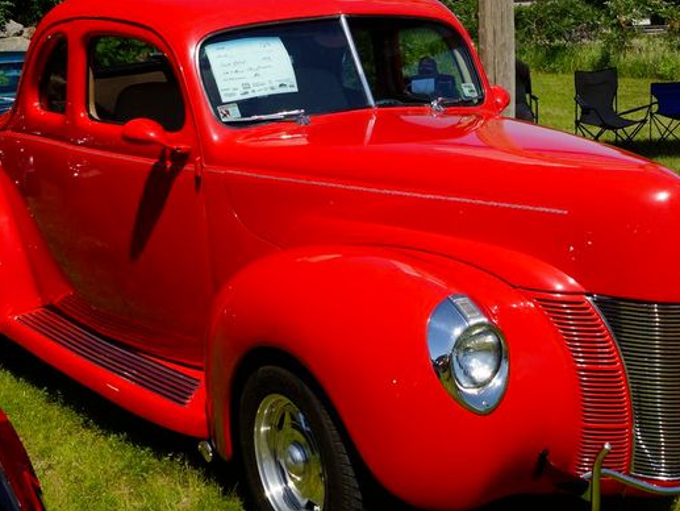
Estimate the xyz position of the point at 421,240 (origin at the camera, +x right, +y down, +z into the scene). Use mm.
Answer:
(256, -48, 3831)

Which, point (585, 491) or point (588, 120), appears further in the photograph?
point (588, 120)

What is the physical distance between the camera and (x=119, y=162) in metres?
4.87

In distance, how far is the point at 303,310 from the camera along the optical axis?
3630mm

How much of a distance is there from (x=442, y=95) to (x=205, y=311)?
1394mm

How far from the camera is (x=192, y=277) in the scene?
4611 mm

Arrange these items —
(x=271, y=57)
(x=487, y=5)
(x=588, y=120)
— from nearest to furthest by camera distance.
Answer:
(x=271, y=57) < (x=487, y=5) < (x=588, y=120)

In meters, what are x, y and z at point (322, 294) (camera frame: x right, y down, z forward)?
(-0.05, 0.11, 3.62)

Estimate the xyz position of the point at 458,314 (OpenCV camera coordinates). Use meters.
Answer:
(0.33, 0.16, 3.37)

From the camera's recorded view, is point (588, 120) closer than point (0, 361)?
No

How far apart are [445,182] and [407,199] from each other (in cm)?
14

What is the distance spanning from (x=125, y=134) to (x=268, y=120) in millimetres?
529

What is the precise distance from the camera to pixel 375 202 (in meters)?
3.95

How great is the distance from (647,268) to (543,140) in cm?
78

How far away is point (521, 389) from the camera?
341cm

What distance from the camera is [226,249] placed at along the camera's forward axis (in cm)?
441

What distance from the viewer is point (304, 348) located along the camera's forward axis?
3.59 m

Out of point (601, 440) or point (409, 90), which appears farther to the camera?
point (409, 90)

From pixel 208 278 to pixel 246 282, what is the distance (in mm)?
624

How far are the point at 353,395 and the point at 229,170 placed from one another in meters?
1.23

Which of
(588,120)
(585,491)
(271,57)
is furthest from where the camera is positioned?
(588,120)

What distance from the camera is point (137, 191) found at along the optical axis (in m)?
4.78

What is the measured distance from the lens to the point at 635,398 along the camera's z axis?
3.63 metres
